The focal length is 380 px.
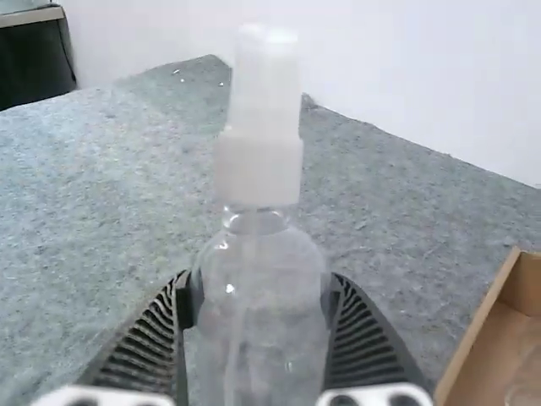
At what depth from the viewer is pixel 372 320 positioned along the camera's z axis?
0.102 m

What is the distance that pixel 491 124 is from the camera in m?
0.502

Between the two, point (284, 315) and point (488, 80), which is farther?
point (488, 80)

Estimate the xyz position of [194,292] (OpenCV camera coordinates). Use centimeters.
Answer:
(-2.7, 2.9, 12.5)

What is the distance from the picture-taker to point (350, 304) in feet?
0.360

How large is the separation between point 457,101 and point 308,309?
0.490 meters

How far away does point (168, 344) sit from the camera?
9.6 centimetres

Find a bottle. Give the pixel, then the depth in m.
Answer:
(258, 314), 0.123 m

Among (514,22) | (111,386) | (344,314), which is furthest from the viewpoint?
(514,22)

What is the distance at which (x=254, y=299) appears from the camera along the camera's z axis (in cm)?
12.2

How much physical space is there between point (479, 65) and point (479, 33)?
3.8cm

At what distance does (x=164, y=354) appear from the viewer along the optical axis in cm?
9.2

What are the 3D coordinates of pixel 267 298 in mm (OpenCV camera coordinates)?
(-3, 30, 122)

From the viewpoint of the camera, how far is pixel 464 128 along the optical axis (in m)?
0.529

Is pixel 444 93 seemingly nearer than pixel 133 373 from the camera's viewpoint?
No

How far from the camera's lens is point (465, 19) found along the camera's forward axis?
47.2 cm

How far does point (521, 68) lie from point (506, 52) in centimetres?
2.6

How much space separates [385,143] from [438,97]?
0.094 meters
